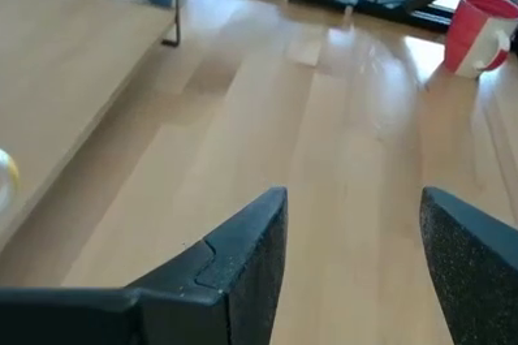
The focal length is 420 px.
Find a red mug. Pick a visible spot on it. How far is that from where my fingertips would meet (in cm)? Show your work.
Where the fingertips would meet: at (352, 203), depth ≈ 11.0 cm
Red mug: at (480, 29), depth ≈ 56.4 cm
Forward = object depth - fingertip depth = 56.4 - 11.0 = 45.4 cm
Right of the fingertips ≈ 21.5 cm
Down from the fingertips ≈ -15.4 cm
Straight-line distance = √(forward² + right² + down²) = √(45.4² + 21.5² + (-15.4)²) = 52.5 cm
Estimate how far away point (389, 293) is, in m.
0.347
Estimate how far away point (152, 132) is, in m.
0.429
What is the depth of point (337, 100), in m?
0.527
